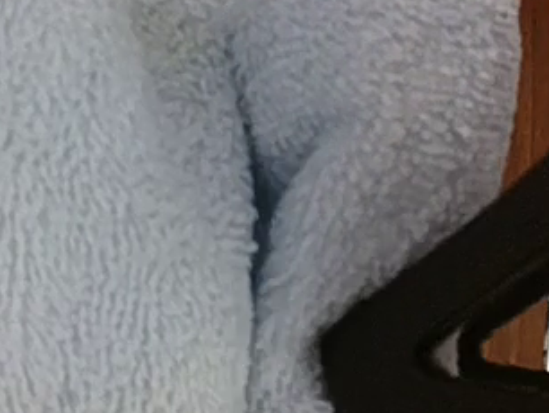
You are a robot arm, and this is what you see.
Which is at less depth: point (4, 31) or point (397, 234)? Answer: point (4, 31)
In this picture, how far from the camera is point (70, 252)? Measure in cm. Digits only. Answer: 7.2
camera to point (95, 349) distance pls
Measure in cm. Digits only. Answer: 7.3
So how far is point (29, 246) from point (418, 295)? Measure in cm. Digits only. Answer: 5.2
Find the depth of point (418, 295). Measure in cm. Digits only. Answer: 8.2
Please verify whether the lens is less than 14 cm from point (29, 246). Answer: Yes
